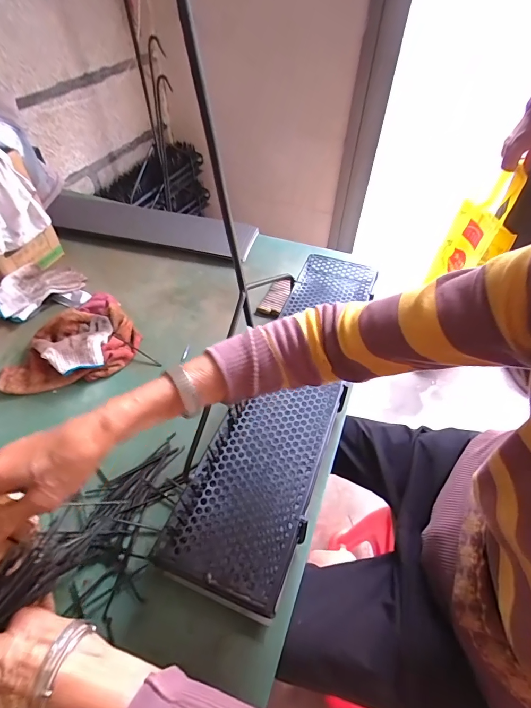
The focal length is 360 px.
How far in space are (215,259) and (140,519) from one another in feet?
2.011

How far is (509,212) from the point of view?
3.113 ft

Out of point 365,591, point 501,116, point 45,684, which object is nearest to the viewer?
point 45,684

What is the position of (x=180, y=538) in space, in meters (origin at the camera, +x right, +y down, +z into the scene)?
(-0.096, 0.209, 0.402)

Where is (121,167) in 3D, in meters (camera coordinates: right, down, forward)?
(-0.604, -0.783, 1.495)

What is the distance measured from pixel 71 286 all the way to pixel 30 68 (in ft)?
2.467

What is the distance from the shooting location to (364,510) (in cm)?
109.2

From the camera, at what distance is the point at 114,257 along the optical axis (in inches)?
36.09

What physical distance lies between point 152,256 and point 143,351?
12.39 inches

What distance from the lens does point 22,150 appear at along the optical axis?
0.755 meters

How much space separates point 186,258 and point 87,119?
2.835ft

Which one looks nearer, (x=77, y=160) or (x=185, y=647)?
(x=185, y=647)

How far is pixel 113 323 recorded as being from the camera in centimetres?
72.7

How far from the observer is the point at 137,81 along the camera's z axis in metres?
1.397

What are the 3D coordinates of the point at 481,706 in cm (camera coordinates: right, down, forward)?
(23.2, 37.9, 38.3)

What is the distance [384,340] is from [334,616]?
38.6 cm

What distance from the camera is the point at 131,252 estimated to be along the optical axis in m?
0.908

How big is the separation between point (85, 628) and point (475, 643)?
38.9cm

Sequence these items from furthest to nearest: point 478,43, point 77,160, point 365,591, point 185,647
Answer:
point 77,160 → point 478,43 → point 365,591 → point 185,647

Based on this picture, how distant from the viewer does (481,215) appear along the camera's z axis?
1031mm

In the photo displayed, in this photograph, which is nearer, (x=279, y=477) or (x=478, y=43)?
(x=279, y=477)

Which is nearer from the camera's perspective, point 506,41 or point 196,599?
point 196,599

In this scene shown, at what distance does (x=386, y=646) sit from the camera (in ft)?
1.430
